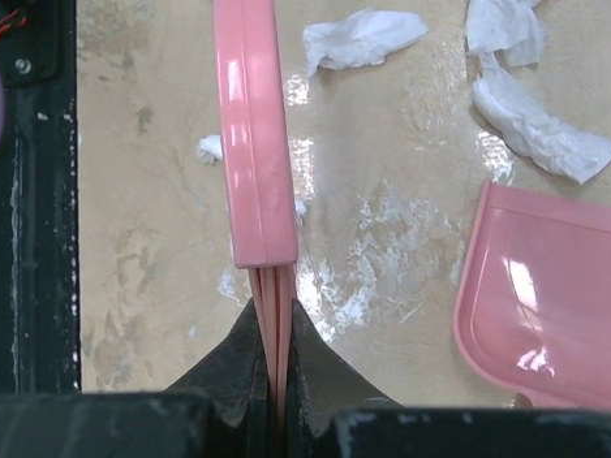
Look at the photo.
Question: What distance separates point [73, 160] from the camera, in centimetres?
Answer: Roughly 44.9 centimetres

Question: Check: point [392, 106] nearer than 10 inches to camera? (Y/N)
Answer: N

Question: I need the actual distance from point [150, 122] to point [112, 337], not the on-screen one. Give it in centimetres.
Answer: Roughly 18.4 centimetres

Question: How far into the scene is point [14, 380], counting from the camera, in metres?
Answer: Roughly 0.434 metres

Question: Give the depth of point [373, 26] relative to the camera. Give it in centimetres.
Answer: Roughly 37.0 centimetres

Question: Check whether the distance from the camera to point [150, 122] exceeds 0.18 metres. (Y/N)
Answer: Y

